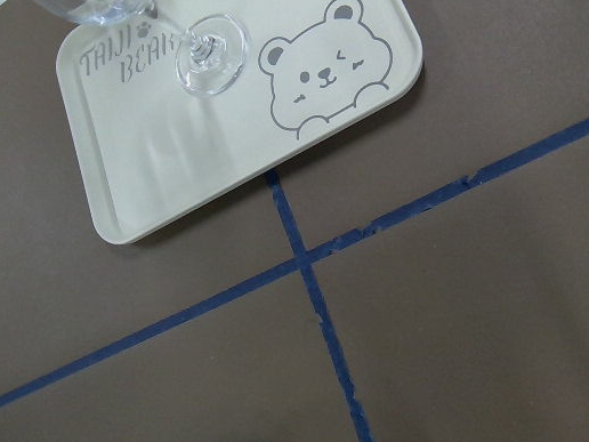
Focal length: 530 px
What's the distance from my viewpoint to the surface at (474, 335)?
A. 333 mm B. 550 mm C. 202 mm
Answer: A
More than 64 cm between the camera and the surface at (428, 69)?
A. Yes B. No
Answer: B
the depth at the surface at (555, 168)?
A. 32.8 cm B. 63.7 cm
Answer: A
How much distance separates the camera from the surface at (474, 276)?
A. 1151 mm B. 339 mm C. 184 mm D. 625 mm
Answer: B
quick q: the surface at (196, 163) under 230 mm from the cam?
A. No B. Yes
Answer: A
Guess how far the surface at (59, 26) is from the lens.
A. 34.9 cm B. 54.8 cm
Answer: B
